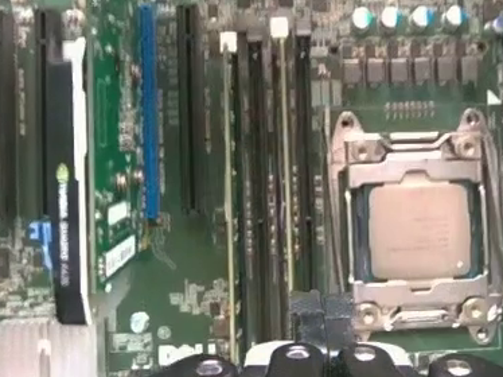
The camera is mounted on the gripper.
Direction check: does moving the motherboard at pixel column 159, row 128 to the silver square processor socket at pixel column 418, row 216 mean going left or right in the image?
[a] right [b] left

[a]

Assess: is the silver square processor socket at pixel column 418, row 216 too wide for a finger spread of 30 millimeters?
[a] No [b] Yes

[b]

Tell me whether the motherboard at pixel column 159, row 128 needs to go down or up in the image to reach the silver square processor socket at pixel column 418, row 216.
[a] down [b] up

[a]

